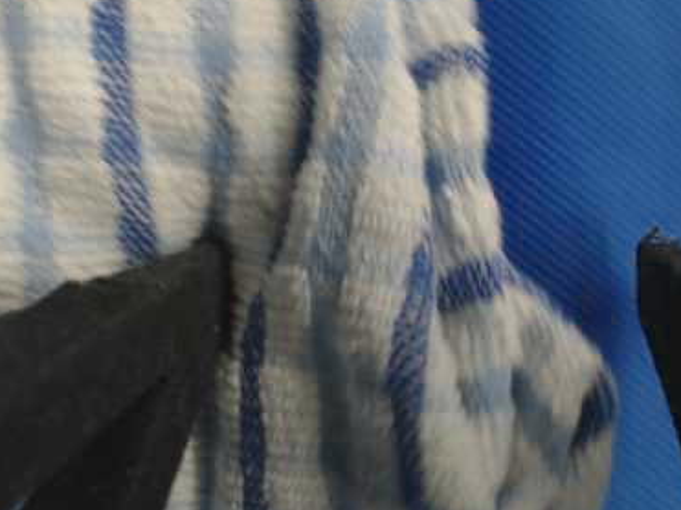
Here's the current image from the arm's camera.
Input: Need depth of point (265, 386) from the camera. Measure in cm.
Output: 15.1 cm, roughly.
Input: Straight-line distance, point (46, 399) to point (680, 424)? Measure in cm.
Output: ~7.7 cm
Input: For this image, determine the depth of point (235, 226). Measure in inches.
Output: About 6.1 in.
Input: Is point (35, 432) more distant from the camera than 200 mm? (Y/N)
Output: N.
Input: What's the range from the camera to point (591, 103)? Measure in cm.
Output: 17.5 cm, roughly.
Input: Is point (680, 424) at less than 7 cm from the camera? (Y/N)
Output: N.
